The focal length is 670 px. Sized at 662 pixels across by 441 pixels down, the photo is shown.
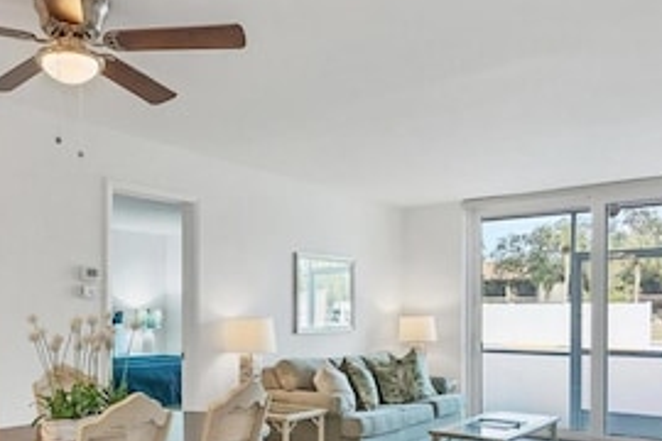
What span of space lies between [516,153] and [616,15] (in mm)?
2568

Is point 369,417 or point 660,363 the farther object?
point 660,363

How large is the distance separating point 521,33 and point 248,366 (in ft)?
10.5

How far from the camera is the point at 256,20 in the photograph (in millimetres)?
3011

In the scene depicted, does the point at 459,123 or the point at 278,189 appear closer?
the point at 459,123

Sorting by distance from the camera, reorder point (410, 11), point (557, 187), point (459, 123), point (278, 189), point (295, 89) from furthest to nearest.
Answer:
point (557, 187) > point (278, 189) > point (459, 123) > point (295, 89) > point (410, 11)

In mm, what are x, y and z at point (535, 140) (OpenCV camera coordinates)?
(1405, -525, 5463)

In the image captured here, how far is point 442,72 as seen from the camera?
3851mm

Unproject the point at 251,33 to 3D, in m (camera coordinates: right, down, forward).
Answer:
(-0.38, -0.81, 3.12)

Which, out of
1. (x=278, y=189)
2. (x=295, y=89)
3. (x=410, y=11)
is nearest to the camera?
(x=410, y=11)

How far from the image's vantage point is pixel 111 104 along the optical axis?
400 cm

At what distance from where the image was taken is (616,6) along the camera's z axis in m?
3.20

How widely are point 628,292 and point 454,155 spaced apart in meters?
2.68

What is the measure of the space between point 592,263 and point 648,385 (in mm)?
1288

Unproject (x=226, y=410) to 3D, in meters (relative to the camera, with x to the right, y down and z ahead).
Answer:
(-0.39, 0.71, 2.44)

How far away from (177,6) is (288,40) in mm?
623

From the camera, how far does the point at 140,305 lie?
9.96 metres

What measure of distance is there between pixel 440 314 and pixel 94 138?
486 cm

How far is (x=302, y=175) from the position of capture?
247 inches

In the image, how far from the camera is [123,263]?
32.0ft

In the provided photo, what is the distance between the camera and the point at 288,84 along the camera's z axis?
385 cm

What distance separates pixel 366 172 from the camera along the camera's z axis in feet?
20.8

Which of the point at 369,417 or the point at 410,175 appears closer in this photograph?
the point at 369,417
